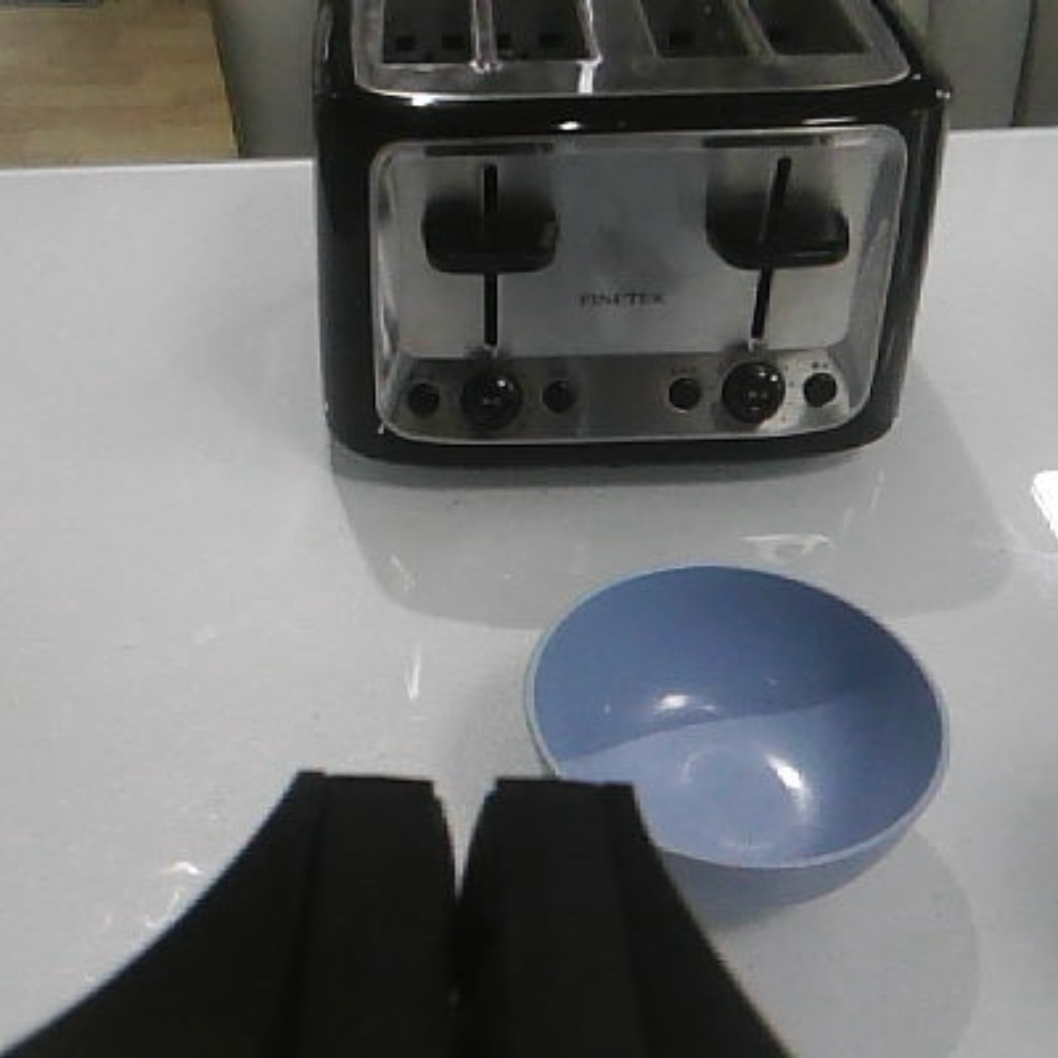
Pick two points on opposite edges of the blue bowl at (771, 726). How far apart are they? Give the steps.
Actual size: about 13.3 cm
Edge pixels: (555, 626), (920, 808)
Size in pixels = sqrt((920 - 555)^2 + (808 - 626)^2) = 408 px
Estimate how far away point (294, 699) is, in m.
0.505
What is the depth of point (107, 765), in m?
0.482
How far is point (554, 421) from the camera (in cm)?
57.9
